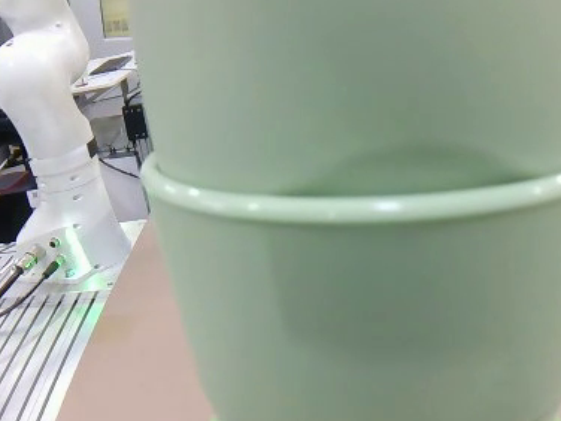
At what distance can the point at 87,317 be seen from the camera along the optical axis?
753 mm

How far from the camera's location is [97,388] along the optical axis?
15.92 inches

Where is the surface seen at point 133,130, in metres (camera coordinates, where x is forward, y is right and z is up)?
(2.388, -0.679, 0.363)

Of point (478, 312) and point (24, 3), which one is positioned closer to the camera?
point (478, 312)

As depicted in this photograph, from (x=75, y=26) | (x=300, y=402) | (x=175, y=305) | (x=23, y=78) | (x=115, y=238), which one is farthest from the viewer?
(x=115, y=238)

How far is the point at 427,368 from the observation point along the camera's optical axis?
2.41 inches

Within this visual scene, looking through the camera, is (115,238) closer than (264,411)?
No

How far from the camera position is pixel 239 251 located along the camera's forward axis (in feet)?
0.20

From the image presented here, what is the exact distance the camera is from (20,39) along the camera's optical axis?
690 millimetres

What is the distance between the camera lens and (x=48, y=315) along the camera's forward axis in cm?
76.9

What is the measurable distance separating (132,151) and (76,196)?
1709 mm

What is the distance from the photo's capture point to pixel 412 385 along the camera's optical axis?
6.3 centimetres

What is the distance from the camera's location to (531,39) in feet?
0.16

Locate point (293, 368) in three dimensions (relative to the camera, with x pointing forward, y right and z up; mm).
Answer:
(66, 1, -20)

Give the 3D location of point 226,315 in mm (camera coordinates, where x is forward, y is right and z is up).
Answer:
(68, -7, -14)

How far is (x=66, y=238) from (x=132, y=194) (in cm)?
175.8

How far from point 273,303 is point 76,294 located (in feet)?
2.72

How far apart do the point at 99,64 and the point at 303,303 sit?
3.12 metres

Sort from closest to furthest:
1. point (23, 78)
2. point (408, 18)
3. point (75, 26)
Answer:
point (408, 18)
point (23, 78)
point (75, 26)

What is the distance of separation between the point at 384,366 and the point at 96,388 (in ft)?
1.31

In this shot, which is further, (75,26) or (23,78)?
(75,26)

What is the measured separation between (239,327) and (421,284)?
0.97 inches

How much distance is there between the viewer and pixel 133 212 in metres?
2.56
